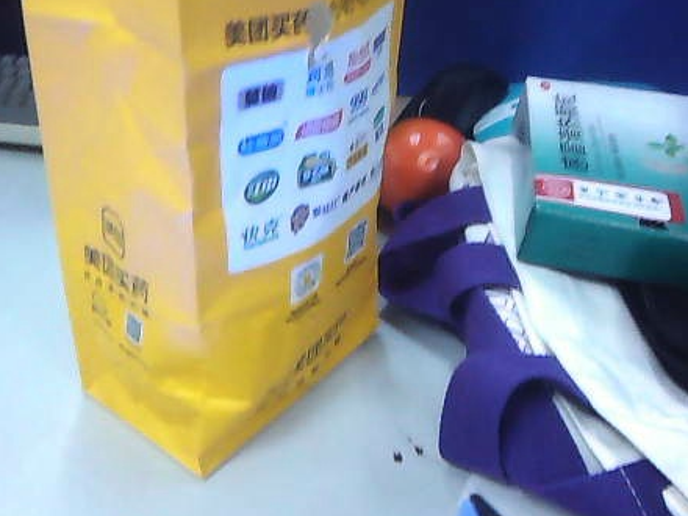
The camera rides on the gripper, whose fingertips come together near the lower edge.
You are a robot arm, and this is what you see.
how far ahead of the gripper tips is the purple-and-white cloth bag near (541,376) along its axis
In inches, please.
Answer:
6.4in in the pointing direction.
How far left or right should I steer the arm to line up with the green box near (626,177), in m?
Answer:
0.197m to the right or so.
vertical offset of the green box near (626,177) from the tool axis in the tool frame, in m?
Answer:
Go 0.088m down.
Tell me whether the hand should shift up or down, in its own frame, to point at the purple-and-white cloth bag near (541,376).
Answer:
Shift down.
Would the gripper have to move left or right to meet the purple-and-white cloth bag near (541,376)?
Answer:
Confirmed: right.
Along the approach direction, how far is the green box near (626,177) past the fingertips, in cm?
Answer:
27.2cm along the approach axis.
